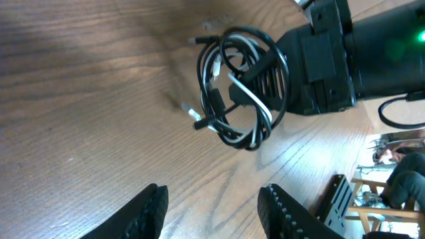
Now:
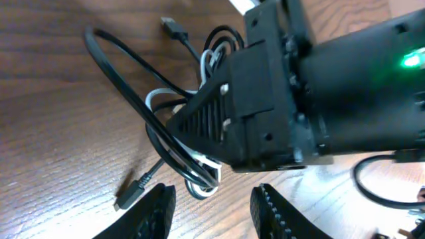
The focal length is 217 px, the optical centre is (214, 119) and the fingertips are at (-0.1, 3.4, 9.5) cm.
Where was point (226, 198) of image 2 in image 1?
[207, 158]
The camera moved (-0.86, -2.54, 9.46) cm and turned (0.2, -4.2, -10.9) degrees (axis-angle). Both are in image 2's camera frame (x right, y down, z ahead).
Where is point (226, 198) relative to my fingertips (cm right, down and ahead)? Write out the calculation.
Same point in image 1: (207, 158)
Lens distortion: small
Corrected for the turn = (207, 158) rotated by (-0.2, 4.2, 10.9) degrees = (215, 158)
Parallax in y = 158 - 198 = -40 px
Pixels from centre = 158 - 119 = 39 px
Depth = (focal length * move down - pixels from centre * move ahead) / parallax = (217 * (-2.54) - 39 * 9.46) / (-40) = (-551.18 - 368.94) / (-40) = -920.12 / (-40) = 23.0 cm
Right of the camera = (x - centre x) * depth / focal length = (226 - 214) * 23.0 / 217 = 1.3 cm
Down from the camera = (y - centre y) * depth / focal length = (198 - 119) * 23.0 / 217 = 8.4 cm
Offset = (right, down, depth) - fingertips = (1.3, 8.4, 23.0) - (-0.1, 3.4, 9.5) = (1.4, 5.0, 13.5) cm
Between the fingers? no
